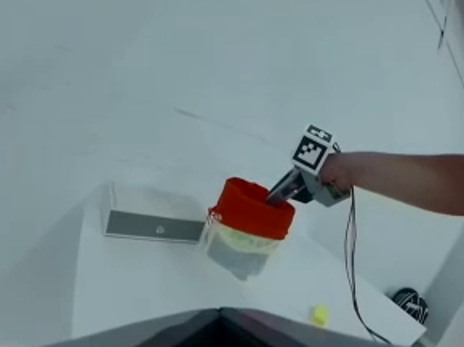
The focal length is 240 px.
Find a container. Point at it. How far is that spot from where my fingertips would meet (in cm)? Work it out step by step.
Where the fingertips would meet: pixel (234, 305), depth ≈ 11.0 cm
Container: pixel (244, 231), depth ≈ 49.2 cm
Ahead = object depth - fingertip depth = 49.2 - 11.0 = 38.2 cm
Right of the fingertips ≈ 4.7 cm
Down from the fingertips ≈ 2.2 cm
Distance = √(ahead² + right² + down²) = √(38.2² + 4.7² + 2.2²) = 38.6 cm
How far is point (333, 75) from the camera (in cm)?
75.8
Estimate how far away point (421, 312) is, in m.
1.649
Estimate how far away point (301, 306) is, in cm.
50.1
